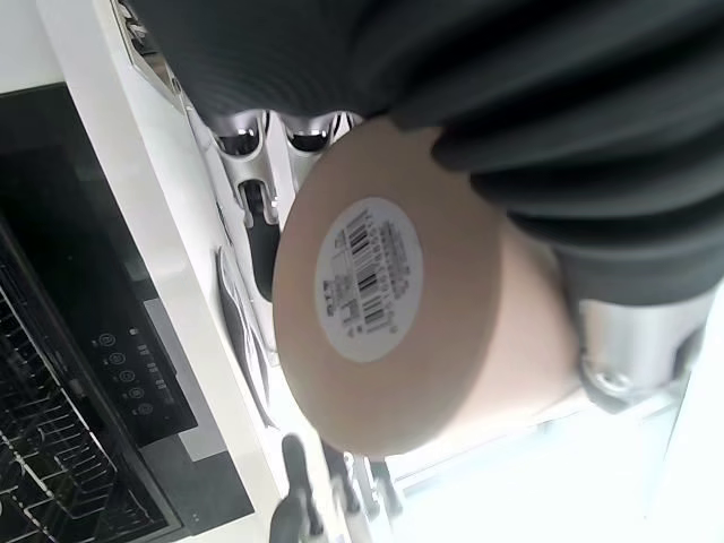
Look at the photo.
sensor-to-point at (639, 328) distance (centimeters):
6.5
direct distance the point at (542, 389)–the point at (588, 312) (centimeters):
1.8
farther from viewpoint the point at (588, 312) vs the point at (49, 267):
point at (49, 267)
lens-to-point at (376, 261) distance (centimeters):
8.2
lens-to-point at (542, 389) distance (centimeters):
7.3
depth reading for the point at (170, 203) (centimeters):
32.0
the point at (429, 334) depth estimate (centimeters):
7.1
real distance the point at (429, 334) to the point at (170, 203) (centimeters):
32.7
